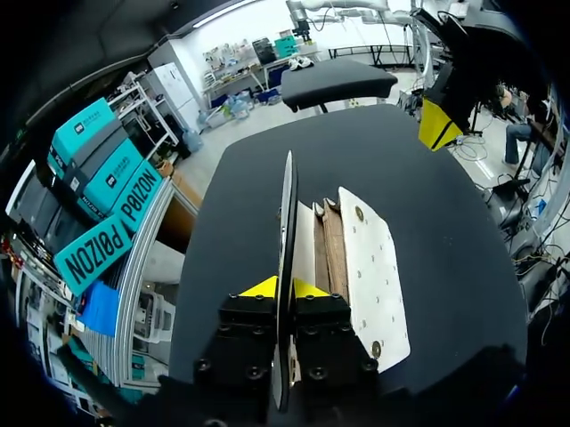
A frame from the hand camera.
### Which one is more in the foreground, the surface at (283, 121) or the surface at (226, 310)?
The surface at (226, 310) sits closer.

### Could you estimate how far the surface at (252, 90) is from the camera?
About 3.56 metres.

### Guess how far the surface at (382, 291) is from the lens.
Looks like 0.16 metres.

